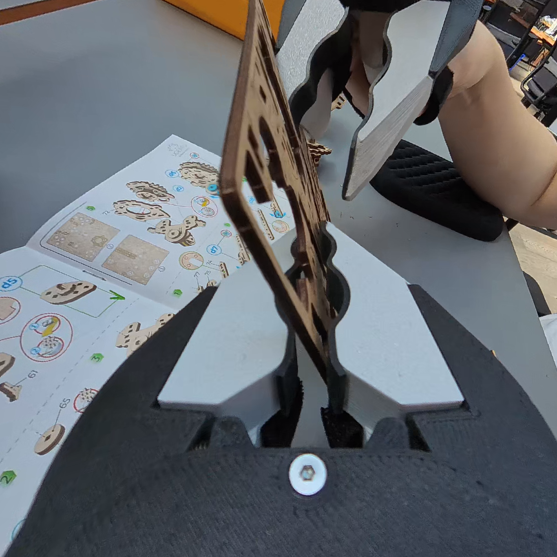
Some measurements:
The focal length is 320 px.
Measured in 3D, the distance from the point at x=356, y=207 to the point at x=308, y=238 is 216 millimetres.
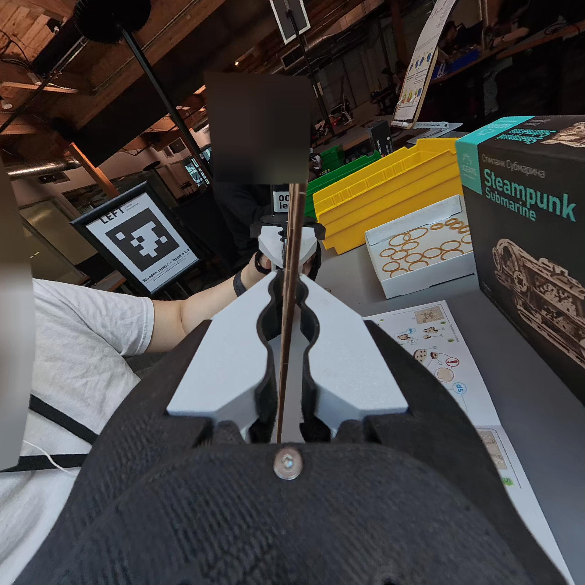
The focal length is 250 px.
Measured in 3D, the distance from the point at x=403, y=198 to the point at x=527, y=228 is 340 millimetres.
